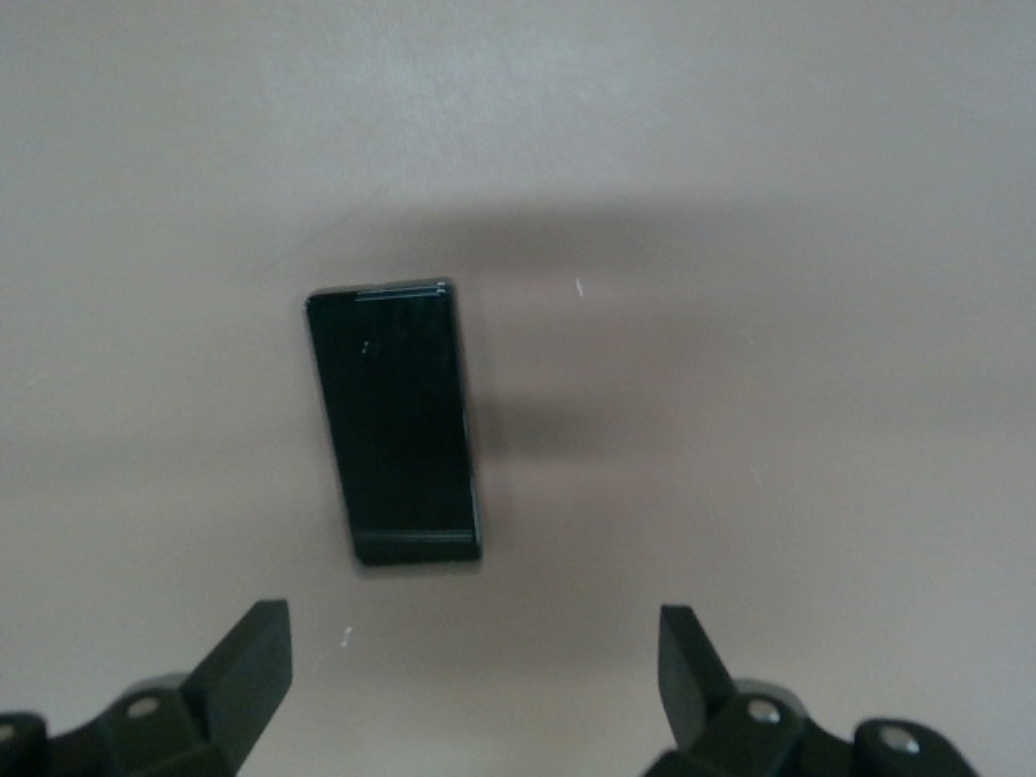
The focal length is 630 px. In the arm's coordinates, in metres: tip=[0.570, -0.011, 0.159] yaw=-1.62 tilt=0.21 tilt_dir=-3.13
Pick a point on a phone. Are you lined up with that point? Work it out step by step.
Phone: at (386, 340)
Going straight down, the gripper lands at: (493, 404)
Error right in the picture ≈ -0.050 m
Error up in the picture ≈ 0.037 m
Picture right, in the arm's axes = (cos(yaw), sin(yaw)) = (cos(-1.62), sin(-1.62)) = (-0.049, -0.999)
Picture up, in the arm's axes = (-sin(yaw), cos(yaw)) = (0.999, -0.049)
Move = error right · picture right + error up · picture up = -0.050 · (-0.049, -0.999) + 0.037 · (0.999, -0.049) = (0.039, 0.048) m
Goal = tip + move = (0.570, -0.011) + (0.039, 0.048) = (0.609, 0.037) m
Distance to move = √(0.039² + 0.048²) = 0.062 m
Lined up (within 0.02 m)? 0.062 ≥ 0.02, so no
